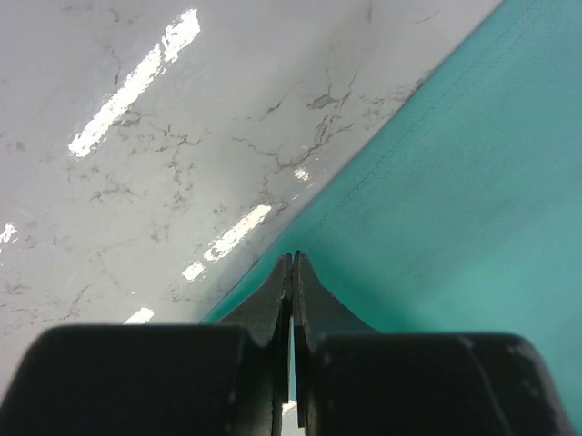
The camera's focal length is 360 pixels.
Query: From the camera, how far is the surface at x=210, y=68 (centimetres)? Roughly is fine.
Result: Around 14 centimetres.
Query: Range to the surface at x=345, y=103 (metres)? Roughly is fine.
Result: Its depth is about 0.16 metres.
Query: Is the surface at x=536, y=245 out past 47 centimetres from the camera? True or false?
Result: False.
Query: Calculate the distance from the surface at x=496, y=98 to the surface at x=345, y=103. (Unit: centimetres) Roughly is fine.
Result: approx 7 centimetres
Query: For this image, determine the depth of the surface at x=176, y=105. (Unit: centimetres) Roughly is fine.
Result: About 15 centimetres from the camera.
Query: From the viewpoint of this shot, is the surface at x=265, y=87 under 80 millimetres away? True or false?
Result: False.
